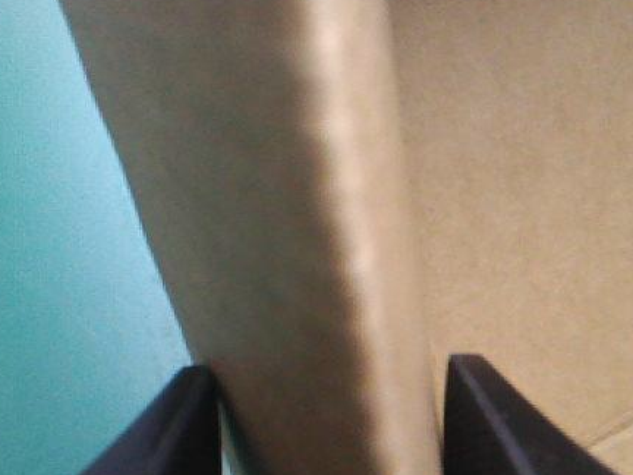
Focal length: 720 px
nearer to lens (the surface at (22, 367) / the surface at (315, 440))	the surface at (315, 440)
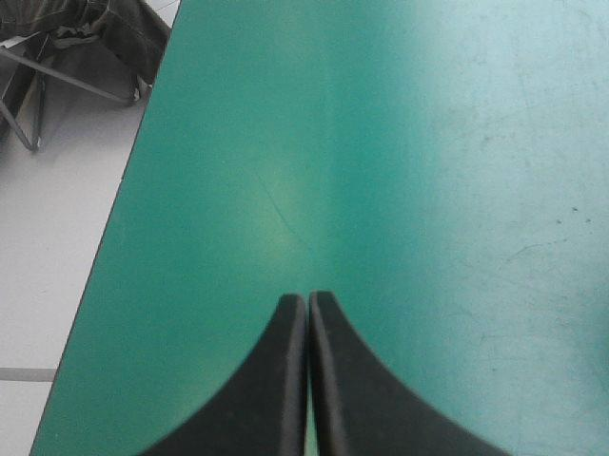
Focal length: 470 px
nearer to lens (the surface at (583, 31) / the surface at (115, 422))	the surface at (115, 422)
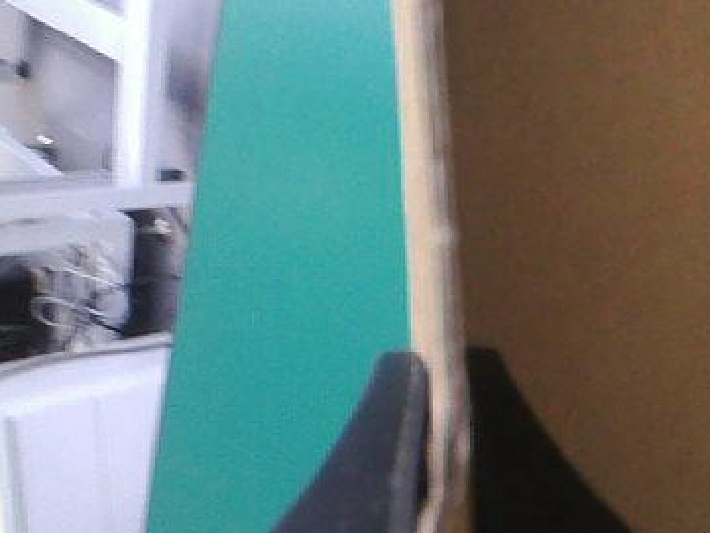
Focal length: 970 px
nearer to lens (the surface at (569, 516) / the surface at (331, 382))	the surface at (569, 516)
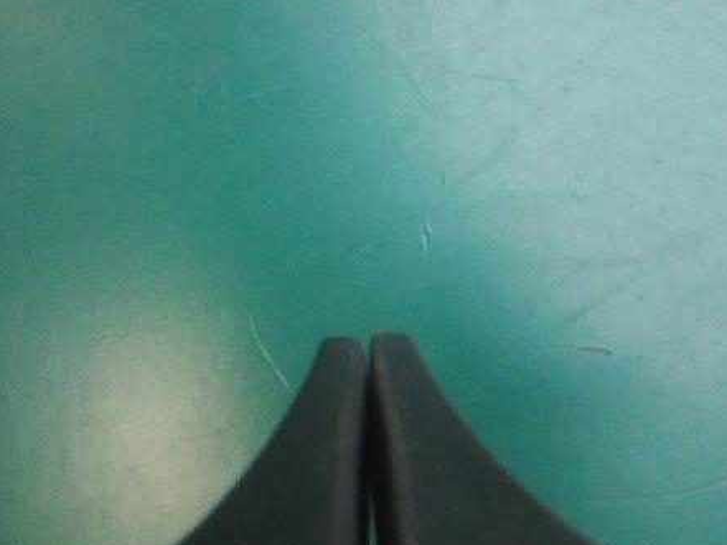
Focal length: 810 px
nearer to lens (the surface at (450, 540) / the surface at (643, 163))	the surface at (450, 540)
